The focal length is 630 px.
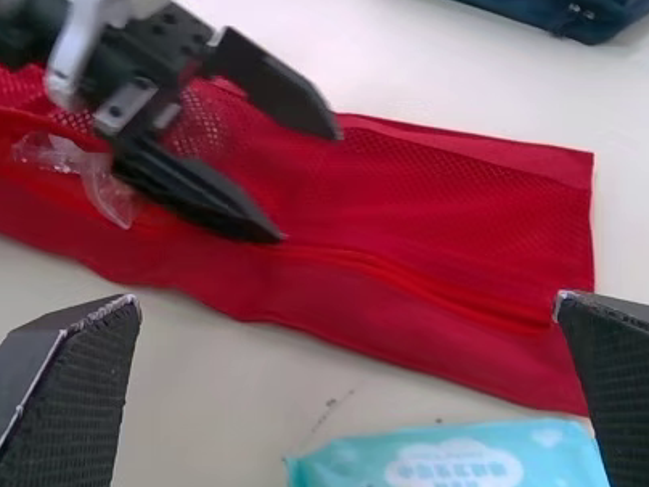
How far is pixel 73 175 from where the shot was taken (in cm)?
29.1

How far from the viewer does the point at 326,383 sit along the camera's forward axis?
23.0 cm

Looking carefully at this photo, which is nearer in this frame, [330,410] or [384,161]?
[330,410]

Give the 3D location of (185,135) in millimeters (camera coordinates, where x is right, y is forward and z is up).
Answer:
(-71, 319, 55)

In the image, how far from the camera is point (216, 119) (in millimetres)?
331

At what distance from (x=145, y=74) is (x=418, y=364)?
6.33 inches

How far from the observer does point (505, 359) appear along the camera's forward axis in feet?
0.779

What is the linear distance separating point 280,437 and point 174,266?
90 millimetres

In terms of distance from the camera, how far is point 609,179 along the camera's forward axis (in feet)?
1.179

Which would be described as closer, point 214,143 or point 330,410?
point 330,410

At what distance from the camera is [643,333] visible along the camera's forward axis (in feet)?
0.261

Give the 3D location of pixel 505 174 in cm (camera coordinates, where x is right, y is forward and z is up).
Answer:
(9.5, 33.9, 3.6)

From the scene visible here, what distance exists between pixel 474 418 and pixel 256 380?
0.265 feet

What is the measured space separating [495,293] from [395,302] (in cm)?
4.8

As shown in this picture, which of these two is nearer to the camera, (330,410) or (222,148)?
(330,410)

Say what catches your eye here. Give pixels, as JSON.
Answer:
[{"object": "crumpled clear wrapper", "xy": [73, 163]}]

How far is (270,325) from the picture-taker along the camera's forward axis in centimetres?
24.9

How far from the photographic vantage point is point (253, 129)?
13.23 inches
